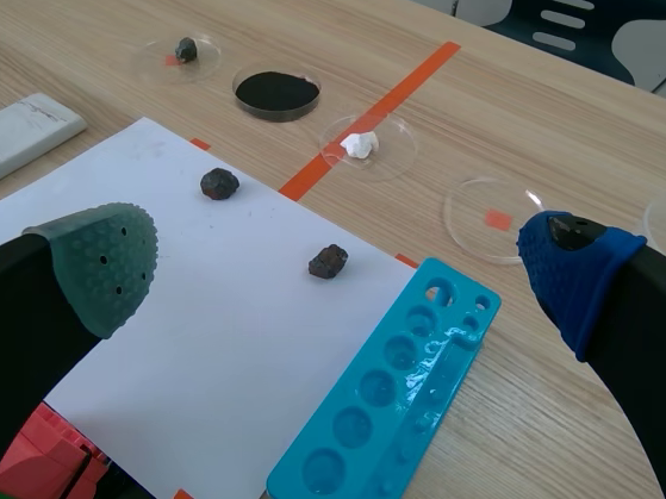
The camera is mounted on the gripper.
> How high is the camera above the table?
30.1 centimetres.
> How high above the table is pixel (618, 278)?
23.2 centimetres.
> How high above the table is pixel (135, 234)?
21.2 centimetres.
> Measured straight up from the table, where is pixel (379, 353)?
7.3 centimetres.
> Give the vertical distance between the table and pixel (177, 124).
0.0 centimetres.
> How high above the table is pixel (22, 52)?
0.0 centimetres.
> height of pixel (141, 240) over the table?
20.9 centimetres.
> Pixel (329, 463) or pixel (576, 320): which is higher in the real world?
Pixel (576, 320).
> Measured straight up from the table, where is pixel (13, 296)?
22.7 centimetres.
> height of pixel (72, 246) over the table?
22.4 centimetres.
